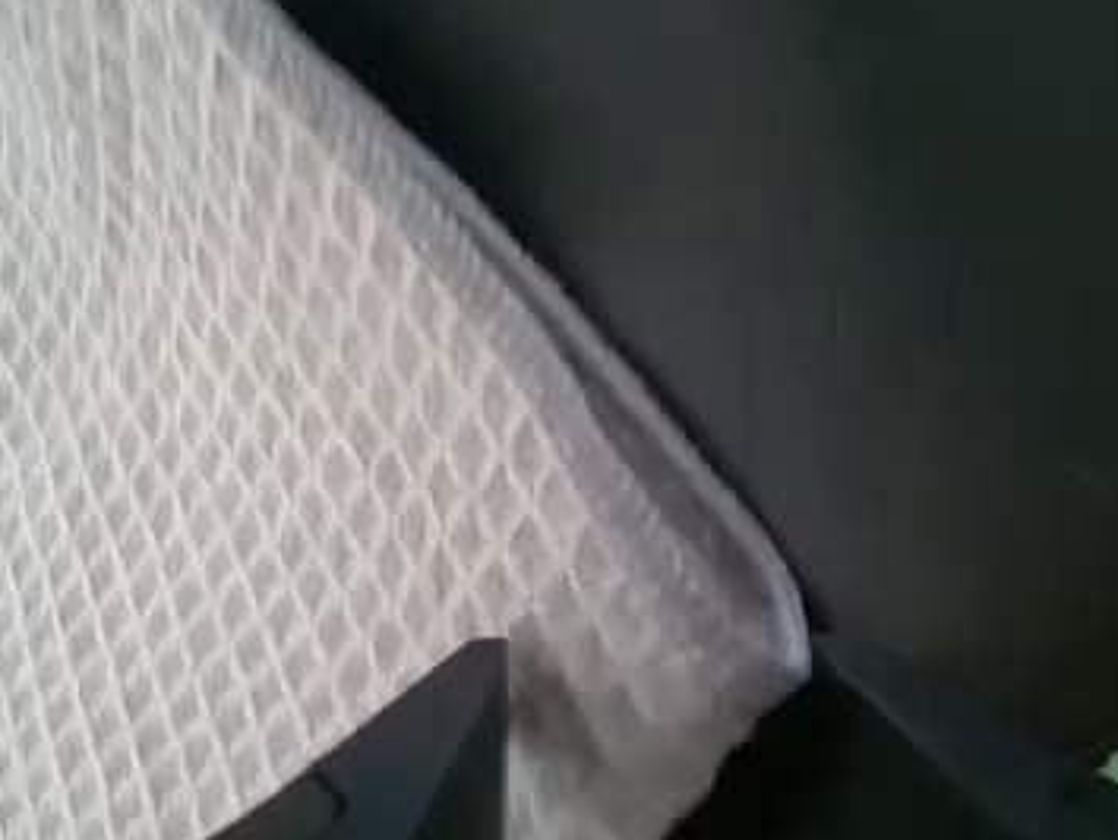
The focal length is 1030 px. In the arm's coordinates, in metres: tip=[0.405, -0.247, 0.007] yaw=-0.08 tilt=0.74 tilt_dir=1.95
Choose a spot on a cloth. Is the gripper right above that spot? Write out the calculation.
Cloth: at (127, 424)
Where the gripper would land: (662, 689)
Error right in the picture: about -0.083 m
Error up in the picture: about 0.044 m
Picture right, in the arm's axes = (cos(yaw), sin(yaw)) = (cos(-0.08), sin(-0.08)) = (0.997, -0.080)
Picture up, in the arm's axes = (-sin(yaw), cos(yaw)) = (0.080, 0.997)
Move = error right * picture right + error up * picture up = -0.083 * (0.997, -0.080) + 0.044 * (0.080, 0.997) = (-0.079, 0.051) m
Goal = tip + move = (0.405, -0.247) + (-0.079, 0.051) = (0.326, -0.196) m
Distance to move = sqrt((-0.079)^2 + 0.051^2) = 0.094 m
Lined up (within 0.02 m)? 0.094 >= 0.02, so no
